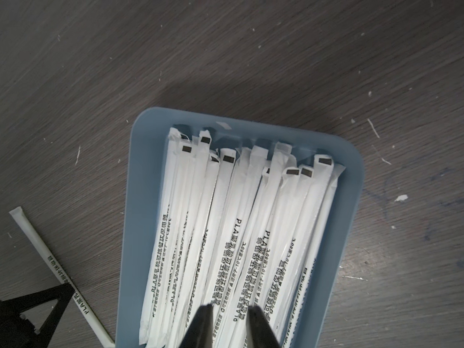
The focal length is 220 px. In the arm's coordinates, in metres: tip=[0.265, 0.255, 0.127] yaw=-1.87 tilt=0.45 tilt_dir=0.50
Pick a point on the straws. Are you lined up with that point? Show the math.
Straws: pixel (236, 215)
Going straight down, the gripper lands at: (275, 236)
Offset right in the image ≈ -0.037 m
Offset up in the image ≈ 0.015 m
Image right, in the arm's axes = (cos(yaw), sin(yaw)) = (cos(-1.87), sin(-1.87)) = (-0.295, -0.956)
Image up, in the arm's axes = (-sin(yaw), cos(yaw)) = (0.956, -0.295)
Move = offset right × image right + offset up × image up = -0.037 × (-0.295, -0.956) + 0.015 × (0.956, -0.295) = (0.025, 0.031) m
New position = tip + move = (0.265, 0.255) + (0.025, 0.031) = (0.290, 0.286) m
Distance to move = √(0.025² + 0.031²) = 0.040 m
Lined up (within 0.02 m)? 0.040 ≥ 0.02, so no
